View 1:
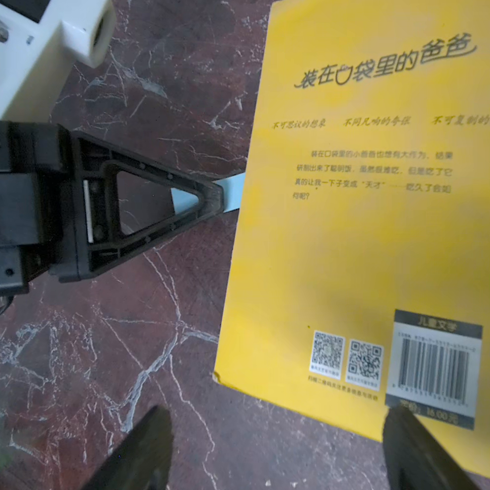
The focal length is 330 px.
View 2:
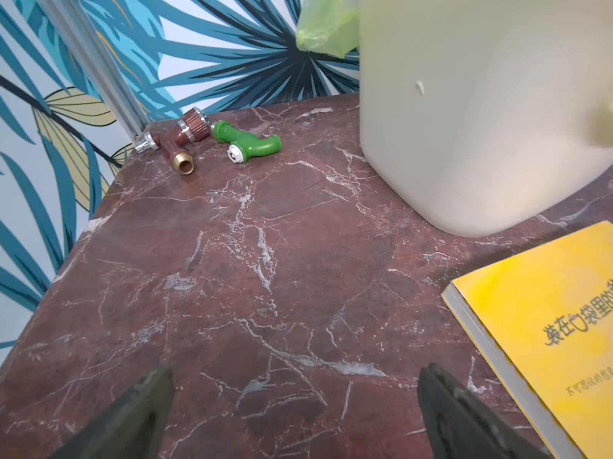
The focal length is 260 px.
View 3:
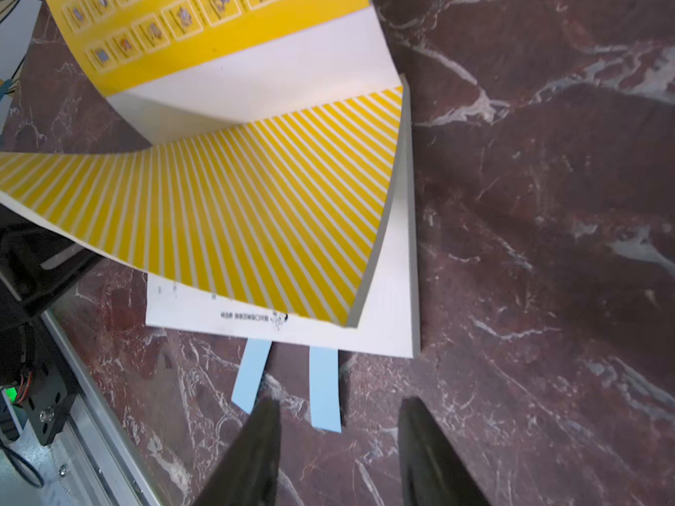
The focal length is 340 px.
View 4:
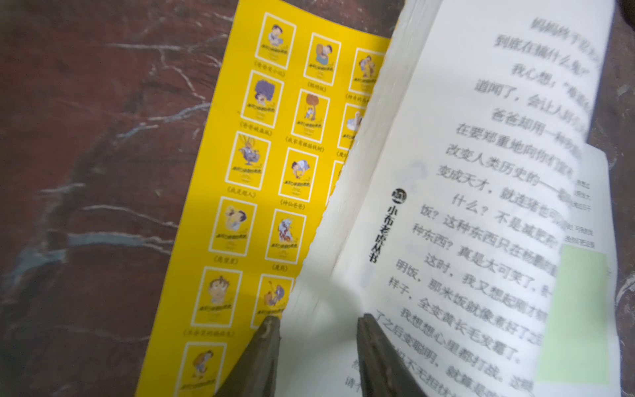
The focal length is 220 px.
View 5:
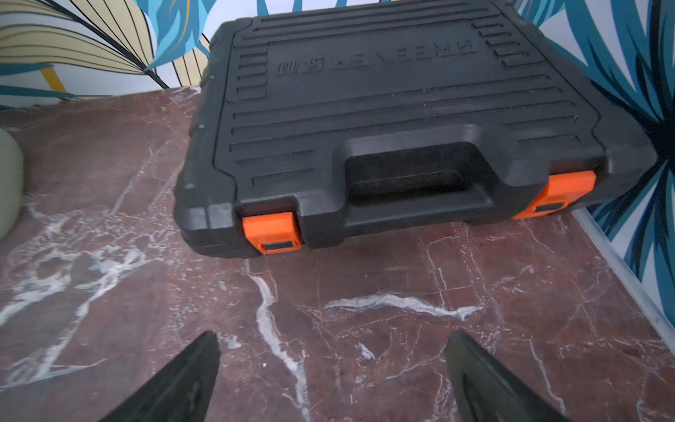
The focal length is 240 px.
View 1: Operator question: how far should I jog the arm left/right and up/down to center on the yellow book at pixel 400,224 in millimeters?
56 millimeters right, 23 millimeters up.
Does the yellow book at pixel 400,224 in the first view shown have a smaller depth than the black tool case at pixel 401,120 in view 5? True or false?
True.
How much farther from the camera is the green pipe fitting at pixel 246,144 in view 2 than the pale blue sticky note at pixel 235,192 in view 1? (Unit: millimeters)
118 millimeters.
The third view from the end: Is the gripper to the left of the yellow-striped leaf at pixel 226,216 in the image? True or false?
False.
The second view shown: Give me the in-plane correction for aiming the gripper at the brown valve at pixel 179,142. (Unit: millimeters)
161 millimeters left, 26 millimeters up.
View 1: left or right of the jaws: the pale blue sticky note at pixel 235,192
Left.
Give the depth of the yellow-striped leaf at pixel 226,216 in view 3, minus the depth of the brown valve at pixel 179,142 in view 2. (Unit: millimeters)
-192 millimeters.
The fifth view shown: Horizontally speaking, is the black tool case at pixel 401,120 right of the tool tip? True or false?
True.
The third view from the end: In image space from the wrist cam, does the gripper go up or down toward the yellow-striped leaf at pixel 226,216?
Up.
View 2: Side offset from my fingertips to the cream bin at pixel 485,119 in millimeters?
113 millimeters right.
